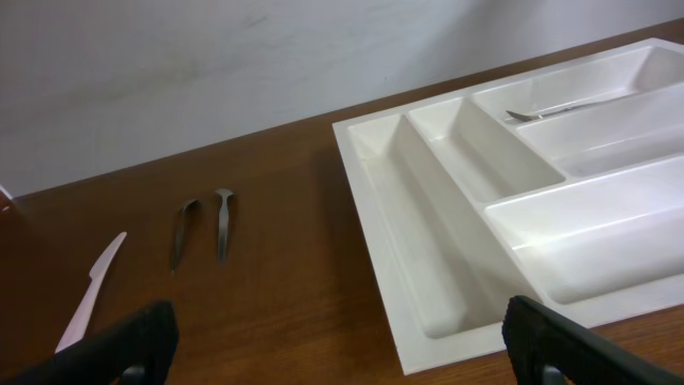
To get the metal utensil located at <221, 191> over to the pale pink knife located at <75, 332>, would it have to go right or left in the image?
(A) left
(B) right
A
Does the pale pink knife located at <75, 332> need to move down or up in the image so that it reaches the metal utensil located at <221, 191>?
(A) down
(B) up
B
